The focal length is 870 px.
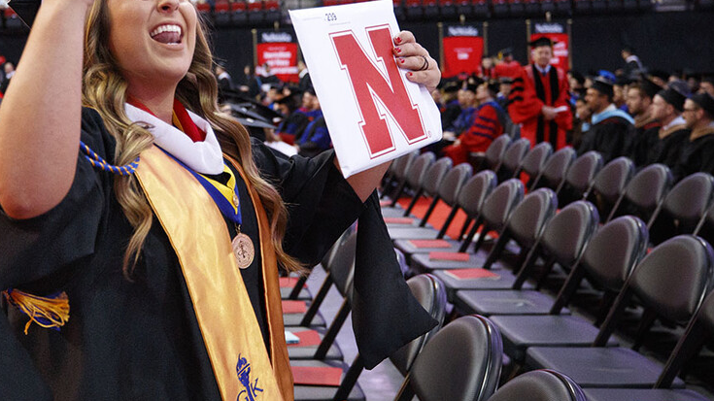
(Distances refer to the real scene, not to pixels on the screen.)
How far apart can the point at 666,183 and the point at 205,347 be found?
4.50 metres

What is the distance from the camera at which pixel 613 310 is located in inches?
139

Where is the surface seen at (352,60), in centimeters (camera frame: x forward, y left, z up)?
(153, 1, 25)

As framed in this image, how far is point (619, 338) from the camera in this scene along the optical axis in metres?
4.70

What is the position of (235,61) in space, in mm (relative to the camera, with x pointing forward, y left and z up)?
(18783, 2639, 3021)

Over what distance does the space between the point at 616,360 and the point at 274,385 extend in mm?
2374

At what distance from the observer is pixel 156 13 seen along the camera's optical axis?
1369 mm

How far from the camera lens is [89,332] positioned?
3.89 feet

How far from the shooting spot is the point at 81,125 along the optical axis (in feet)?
3.70

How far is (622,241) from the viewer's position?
3737mm

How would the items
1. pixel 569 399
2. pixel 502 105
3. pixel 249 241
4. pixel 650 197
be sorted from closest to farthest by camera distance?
1. pixel 249 241
2. pixel 569 399
3. pixel 650 197
4. pixel 502 105

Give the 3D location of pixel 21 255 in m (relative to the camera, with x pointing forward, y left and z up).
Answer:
(1.03, 0.40, -0.07)

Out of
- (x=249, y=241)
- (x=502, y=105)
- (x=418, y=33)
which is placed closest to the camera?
(x=249, y=241)

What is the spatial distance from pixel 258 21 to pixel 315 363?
15864mm

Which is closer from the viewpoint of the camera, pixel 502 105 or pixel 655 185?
pixel 655 185

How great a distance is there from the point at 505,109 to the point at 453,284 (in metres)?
7.98

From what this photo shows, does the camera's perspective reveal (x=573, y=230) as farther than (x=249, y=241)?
Yes

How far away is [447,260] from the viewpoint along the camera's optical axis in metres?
5.39

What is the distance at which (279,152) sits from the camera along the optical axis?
5.47ft

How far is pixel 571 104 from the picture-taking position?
11.3 m

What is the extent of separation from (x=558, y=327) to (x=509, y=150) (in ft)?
13.6

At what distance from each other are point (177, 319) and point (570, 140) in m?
10.5

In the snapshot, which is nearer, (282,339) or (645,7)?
(282,339)
